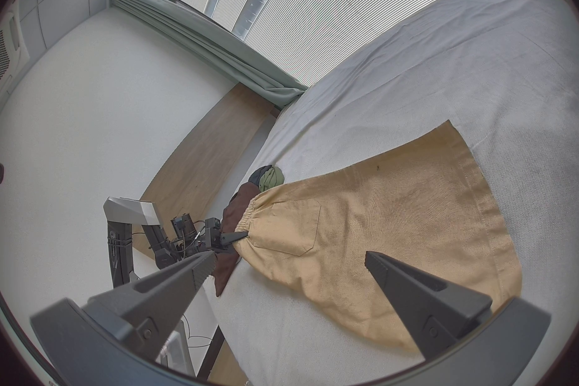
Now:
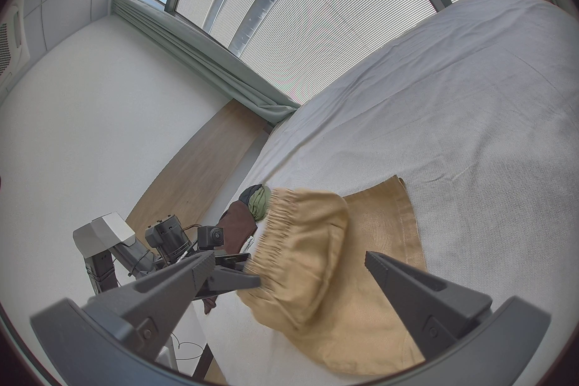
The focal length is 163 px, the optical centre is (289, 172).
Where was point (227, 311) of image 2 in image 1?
[240, 291]
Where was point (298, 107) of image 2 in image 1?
[306, 89]
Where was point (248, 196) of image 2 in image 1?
[258, 177]
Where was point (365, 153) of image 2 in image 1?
[380, 127]
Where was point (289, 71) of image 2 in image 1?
[296, 53]
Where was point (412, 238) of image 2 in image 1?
[436, 205]
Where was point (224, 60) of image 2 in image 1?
[229, 44]
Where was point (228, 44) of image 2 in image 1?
[230, 29]
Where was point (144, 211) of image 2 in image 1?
[153, 198]
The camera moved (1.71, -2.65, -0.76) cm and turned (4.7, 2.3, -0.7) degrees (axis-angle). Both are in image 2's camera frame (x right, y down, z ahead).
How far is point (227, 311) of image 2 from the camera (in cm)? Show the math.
In image 1: (240, 291)
Lens distortion: too large to triangulate
Depth by eye ≈ 34.3 cm
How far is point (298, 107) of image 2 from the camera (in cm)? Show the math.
In image 1: (306, 89)
Lens distortion: small
Corrected for the turn = (306, 89) rotated by (-4.7, -2.3, 0.7) degrees = (300, 106)
Parallax in x = 300 − 298 = 2 px, too small to triangulate
Depth by eye ≈ 128.5 cm
